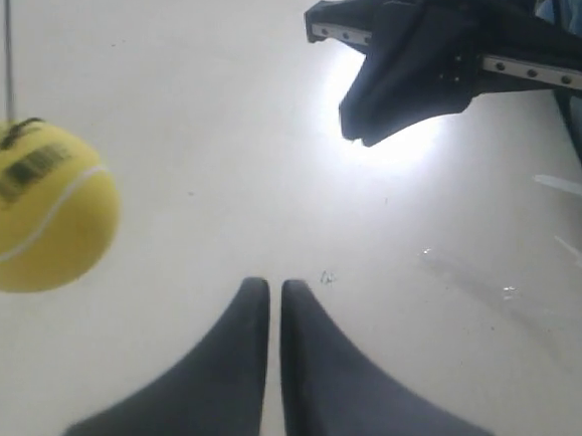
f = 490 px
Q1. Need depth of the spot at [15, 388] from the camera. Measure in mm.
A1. 253 millimetres

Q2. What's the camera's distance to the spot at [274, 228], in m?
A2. 0.370 metres

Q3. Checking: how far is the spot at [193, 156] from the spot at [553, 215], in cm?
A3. 31.8 centimetres

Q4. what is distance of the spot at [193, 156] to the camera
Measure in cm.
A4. 42.1 centimetres

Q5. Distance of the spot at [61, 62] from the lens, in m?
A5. 0.502 metres

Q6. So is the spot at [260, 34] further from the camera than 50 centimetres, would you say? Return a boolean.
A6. true

